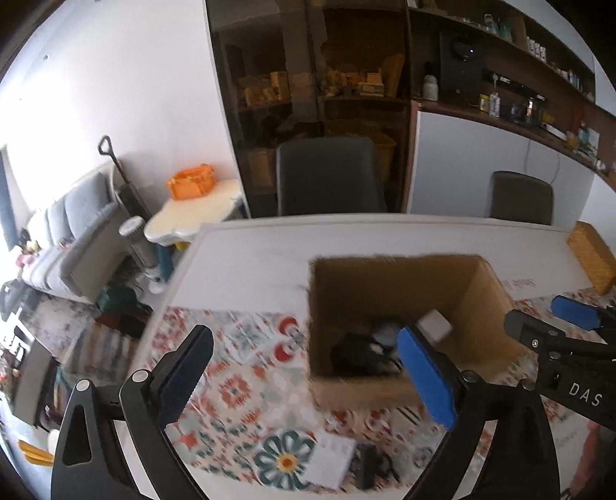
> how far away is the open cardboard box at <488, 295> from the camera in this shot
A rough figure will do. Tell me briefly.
The depth of the open cardboard box at <488, 295> is 23 centimetres.
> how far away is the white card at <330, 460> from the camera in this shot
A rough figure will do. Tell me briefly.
The depth of the white card at <330, 460> is 21 centimetres.
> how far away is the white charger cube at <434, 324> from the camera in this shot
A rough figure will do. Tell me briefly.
The depth of the white charger cube at <434, 324> is 31 centimetres.
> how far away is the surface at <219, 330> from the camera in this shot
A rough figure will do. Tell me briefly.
The depth of the surface at <219, 330> is 39 centimetres.
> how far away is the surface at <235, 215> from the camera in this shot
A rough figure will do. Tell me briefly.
The depth of the surface at <235, 215> is 125 centimetres.
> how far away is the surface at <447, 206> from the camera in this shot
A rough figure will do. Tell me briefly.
The depth of the surface at <447, 206> is 99 centimetres.
